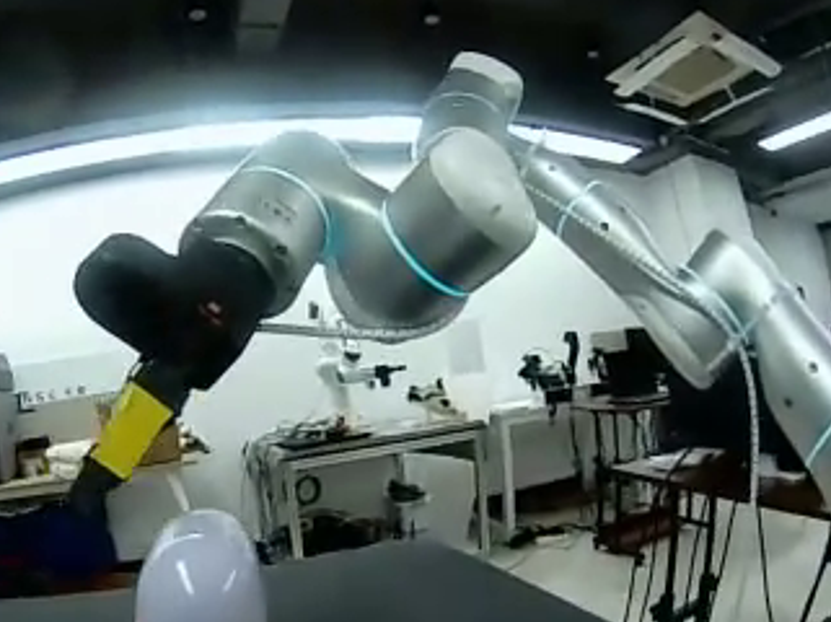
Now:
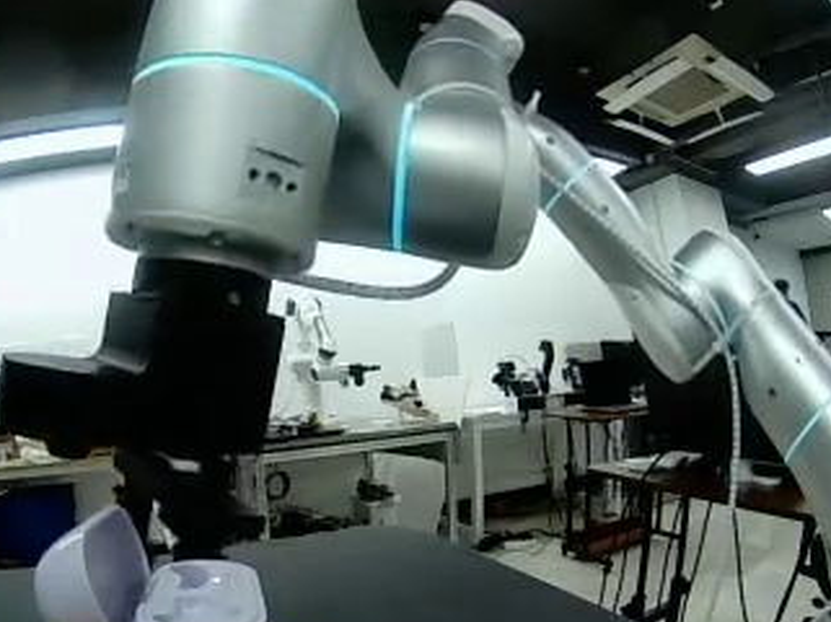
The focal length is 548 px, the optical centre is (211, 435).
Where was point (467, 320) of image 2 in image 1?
[491, 315]
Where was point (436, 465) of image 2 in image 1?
[465, 463]
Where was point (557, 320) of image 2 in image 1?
[580, 311]
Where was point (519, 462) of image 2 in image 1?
[548, 456]
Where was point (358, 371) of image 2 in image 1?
[384, 373]
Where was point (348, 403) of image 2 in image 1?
[375, 404]
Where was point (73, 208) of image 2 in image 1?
[91, 221]
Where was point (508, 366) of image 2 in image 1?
[534, 359]
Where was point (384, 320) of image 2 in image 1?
hidden
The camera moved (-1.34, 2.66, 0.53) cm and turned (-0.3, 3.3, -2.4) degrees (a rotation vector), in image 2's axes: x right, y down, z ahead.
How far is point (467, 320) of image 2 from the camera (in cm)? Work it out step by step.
Same point in image 1: (491, 315)
Lens distortion: too large to triangulate
Estimated depth ≈ 321.0 cm
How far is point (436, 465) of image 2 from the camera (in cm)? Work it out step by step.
Same point in image 1: (465, 463)
Lens distortion: too large to triangulate
Estimated depth ≈ 259.9 cm
